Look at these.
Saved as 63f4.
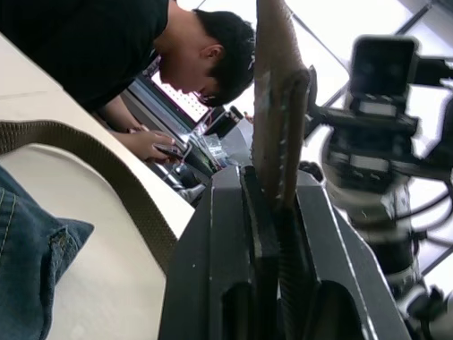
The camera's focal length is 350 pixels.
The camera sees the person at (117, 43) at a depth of 0.865 meters.
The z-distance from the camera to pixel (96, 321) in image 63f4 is 0.250 meters.
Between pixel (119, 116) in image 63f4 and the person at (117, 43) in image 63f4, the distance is 0.211 meters.
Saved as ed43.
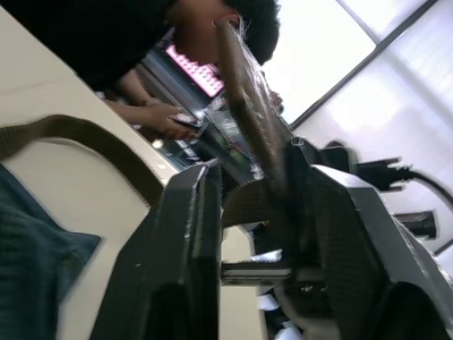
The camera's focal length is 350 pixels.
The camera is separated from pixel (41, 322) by 0.202 meters.
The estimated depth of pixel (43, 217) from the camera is 0.266 meters.
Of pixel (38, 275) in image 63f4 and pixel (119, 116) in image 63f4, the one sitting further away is pixel (119, 116) in image 63f4.
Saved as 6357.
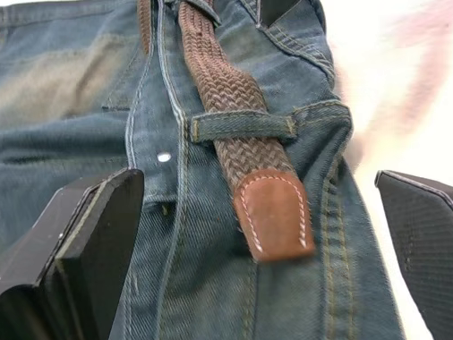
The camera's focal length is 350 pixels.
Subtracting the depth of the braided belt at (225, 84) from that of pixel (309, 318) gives -0.044 meters.
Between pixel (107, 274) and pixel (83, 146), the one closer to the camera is pixel (107, 274).
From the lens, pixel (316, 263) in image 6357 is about 0.143 meters away.
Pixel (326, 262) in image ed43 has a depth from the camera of 0.082 meters.
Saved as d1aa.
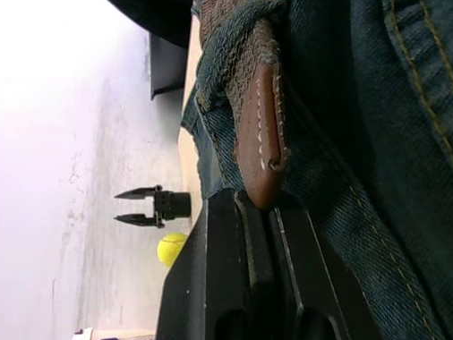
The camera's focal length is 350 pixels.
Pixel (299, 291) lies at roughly 0.060 meters from the camera.
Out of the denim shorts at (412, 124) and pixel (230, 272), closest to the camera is pixel (230, 272).
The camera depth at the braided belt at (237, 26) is 0.103 meters.
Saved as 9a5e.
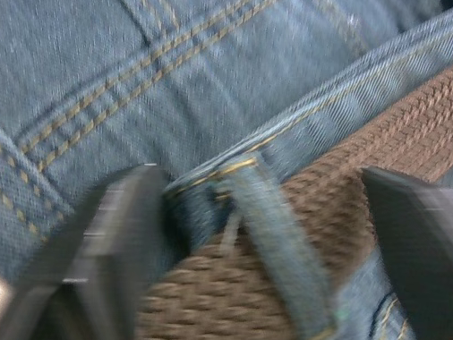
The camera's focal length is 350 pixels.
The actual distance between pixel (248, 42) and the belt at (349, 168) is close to 0.056 meters.
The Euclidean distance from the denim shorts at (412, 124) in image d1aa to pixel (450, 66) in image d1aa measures 0.016 meters.
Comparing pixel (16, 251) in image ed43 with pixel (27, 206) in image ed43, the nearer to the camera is pixel (16, 251) in image ed43.
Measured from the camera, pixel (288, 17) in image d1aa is 0.105 meters away.
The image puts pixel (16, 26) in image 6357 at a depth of 0.359 meters.
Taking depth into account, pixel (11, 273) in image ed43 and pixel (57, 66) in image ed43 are 0.367 meters apart.
